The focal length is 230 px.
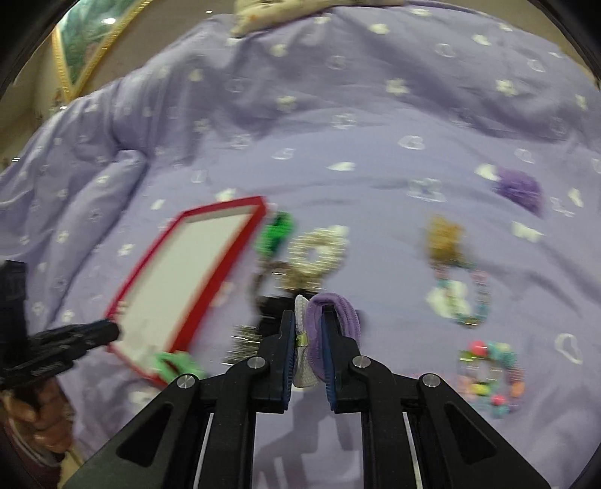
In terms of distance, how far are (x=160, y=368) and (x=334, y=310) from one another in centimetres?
15.8

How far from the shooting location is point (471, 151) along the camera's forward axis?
291mm

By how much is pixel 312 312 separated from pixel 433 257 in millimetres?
151

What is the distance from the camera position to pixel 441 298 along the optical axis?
0.18 metres

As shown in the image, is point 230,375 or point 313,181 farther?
point 313,181

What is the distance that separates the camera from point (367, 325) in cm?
18.3

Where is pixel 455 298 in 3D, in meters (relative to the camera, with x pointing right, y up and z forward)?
(0.132, -0.035, 0.172)

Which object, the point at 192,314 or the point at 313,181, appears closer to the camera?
the point at 192,314

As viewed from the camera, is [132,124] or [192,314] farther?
[132,124]

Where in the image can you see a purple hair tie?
[315, 338]

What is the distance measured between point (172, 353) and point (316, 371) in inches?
6.09

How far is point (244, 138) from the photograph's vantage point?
0.49 meters

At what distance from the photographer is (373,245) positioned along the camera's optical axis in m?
0.24

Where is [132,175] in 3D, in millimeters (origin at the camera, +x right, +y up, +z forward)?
(-611, 292, 612)

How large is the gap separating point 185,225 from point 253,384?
437 mm

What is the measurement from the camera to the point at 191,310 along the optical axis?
21.2 centimetres

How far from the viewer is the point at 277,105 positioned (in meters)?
0.44

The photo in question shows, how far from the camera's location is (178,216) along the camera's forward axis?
0.41m
